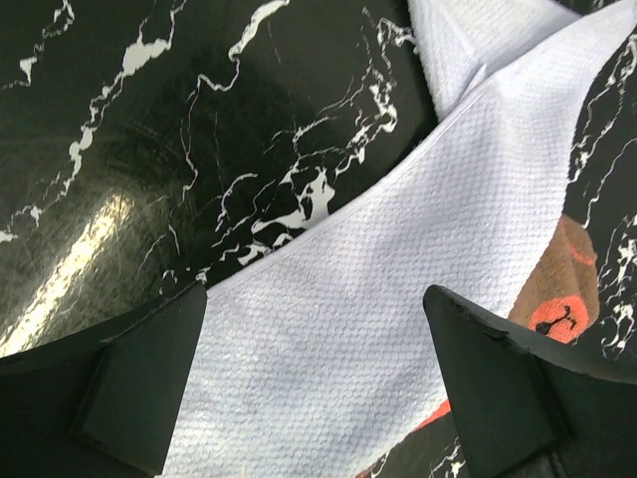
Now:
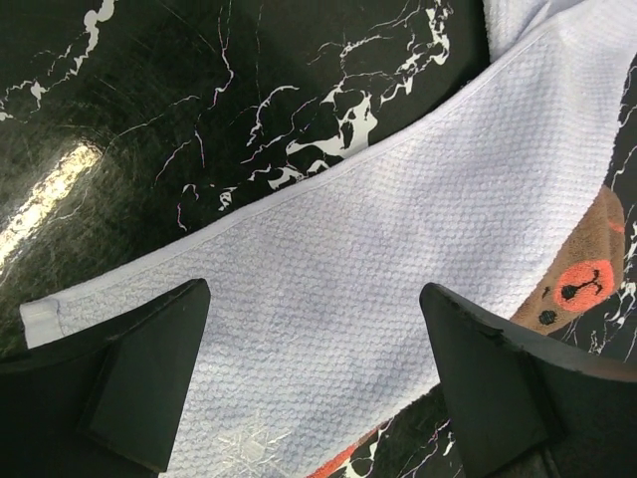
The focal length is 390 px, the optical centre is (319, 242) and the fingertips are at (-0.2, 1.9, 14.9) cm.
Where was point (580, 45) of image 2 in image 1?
[526, 93]
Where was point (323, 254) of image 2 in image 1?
[293, 319]
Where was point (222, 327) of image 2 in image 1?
[204, 394]
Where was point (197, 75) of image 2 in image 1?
[166, 178]
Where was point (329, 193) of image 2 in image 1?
[294, 262]
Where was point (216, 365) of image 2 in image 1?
[200, 430]
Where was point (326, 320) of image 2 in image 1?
[299, 380]
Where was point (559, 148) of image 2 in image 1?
[505, 200]
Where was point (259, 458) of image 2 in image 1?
out of view
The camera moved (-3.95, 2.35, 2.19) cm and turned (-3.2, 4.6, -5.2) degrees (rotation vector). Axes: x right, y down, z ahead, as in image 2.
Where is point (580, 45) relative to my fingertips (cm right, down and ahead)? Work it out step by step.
In image 1: (526, 93)
Lens distortion: small
Without the rotation = (526, 93) rotated by (3.2, -4.6, 5.2) degrees = (505, 92)
Disparity in x = 505 - 580 = -75 px
Pixels from centre = 505 - 319 = 186 px
Depth = (focal length * move right - pixels from centre * move ahead) / disparity = (390 * (-3.95) - 186 * 2.19) / (-75) = (-1540.5 - 407.34) / (-75) = -1947.84 / (-75) = 26.0 cm
Right of the camera ~ 17.7 cm
Down from the camera ~ -13.4 cm
Offset = (right, down, depth) - fingertips = (17.7, -13.4, 26.0) - (-0.2, 1.9, 14.9) = (17.9, -15.3, 11.1) cm
Would the fingertips close on that exact spot? no
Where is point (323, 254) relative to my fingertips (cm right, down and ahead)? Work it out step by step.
In image 1: (293, 319)
Lens distortion: small
Without the rotation = (293, 319) rotated by (3.2, -4.6, 5.2) degrees = (256, 293)
Disparity in x = 256 - 323 = -67 px
Pixels from centre = 256 - 319 = -63 px
Depth = (focal length * move right - pixels from centre * move ahead) / disparity = (390 * (-3.95) - (-63) * 2.19) / (-67) = (-1540.5 - (-137.97)) / (-67) = -1402.53 / (-67) = 20.9 cm
Right of the camera = (x - centre x) * depth / focal length = (323 - 319) * 20.9 / 390 = 0.2 cm
Down from the camera = (y - centre y) * depth / focal length = (254 - 242) * 20.9 / 390 = 0.6 cm
Offset = (right, down, depth) - fingertips = (0.2, 0.6, 20.9) - (-0.2, 1.9, 14.9) = (0.4, -1.3, 6.0) cm
Would the fingertips close on that exact spot? no
